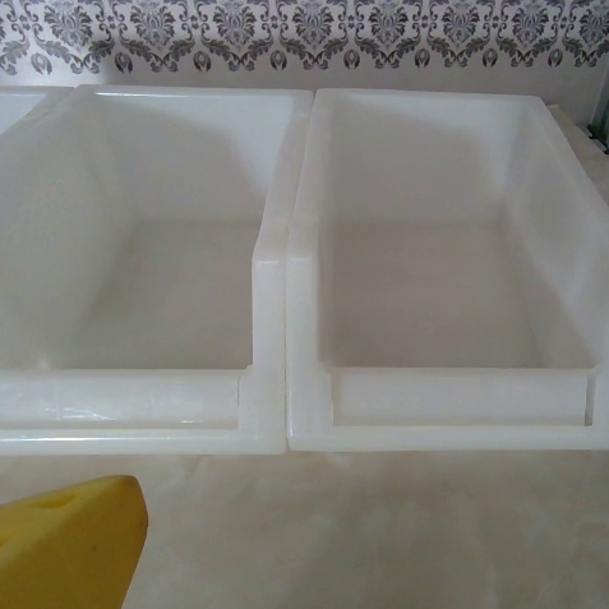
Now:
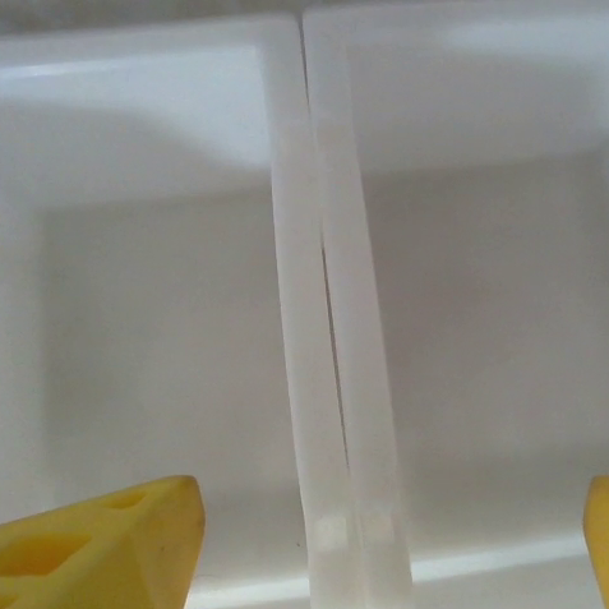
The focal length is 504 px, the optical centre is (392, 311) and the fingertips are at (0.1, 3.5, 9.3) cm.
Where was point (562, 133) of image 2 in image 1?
[470, 200]
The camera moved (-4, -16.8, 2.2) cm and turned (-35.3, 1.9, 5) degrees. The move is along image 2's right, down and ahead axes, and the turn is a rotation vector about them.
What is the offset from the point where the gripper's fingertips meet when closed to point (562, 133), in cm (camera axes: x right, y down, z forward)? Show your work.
Match in image 1: (470, 200)
Lens distortion: small
Corrected for the turn = (470, 200) rotated by (35.3, -1.9, -5) degrees = (451, -251)
Parallax in y = -251 − 133 = -384 px
Pixels from centre = -251 − 311 = -562 px
Depth = (focal length × move down − pixels from centre × move ahead) / parallax = (504 × (-16.8) − (-562) × 2.2) / (-384) = (-8467.2 − (-1236.4)) / (-384) = -7230.8 / (-384) = 18.8 cm
Right of the camera = (x − centre x) × depth / focal length = (562 − 392) × 18.8 / 504 = 6.3 cm
Down from the camera = (y − centre y) × depth / focal length = (133 − 311) × 18.8 / 504 = -6.6 cm
Offset = (right, down, depth) − fingertips = (6.3, -6.6, 18.8) − (0.1, 3.5, 9.3) = (6.2, -10.1, 9.5) cm
Would the fingertips close on that exact spot? no
